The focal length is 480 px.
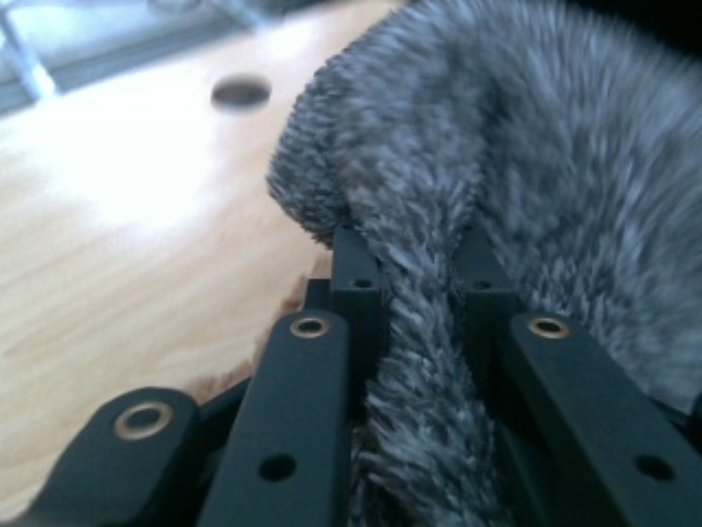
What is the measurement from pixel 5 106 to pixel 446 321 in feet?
5.484

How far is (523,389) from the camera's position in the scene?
0.229ft

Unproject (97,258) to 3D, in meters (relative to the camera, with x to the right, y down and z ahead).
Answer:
(-0.153, -0.003, 0.293)

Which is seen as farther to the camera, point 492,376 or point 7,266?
point 7,266

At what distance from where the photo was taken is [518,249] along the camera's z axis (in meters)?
0.116

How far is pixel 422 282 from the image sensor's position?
90mm

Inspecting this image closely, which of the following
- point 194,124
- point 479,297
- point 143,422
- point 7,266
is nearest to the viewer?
point 143,422

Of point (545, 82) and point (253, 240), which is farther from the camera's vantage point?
point (253, 240)

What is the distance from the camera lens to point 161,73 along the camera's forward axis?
16.68 inches

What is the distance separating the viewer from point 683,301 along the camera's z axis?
11.0 centimetres

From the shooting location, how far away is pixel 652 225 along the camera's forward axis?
0.364 ft

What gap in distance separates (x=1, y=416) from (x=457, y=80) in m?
0.254

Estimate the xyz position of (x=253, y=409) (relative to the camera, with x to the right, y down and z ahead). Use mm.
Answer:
(-12, 19, 61)

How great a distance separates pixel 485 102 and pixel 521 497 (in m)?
0.094

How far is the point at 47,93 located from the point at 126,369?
1.468 meters

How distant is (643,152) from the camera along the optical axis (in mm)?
117

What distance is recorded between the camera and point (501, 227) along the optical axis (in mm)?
118

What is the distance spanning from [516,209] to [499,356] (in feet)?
0.160

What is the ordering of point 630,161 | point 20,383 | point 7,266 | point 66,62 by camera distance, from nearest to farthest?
1. point 630,161
2. point 20,383
3. point 7,266
4. point 66,62

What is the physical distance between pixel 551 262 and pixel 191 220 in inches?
10.03

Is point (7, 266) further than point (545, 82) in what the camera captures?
Yes

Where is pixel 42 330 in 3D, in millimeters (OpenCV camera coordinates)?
(-166, 36, 262)

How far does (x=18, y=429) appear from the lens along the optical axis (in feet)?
0.750
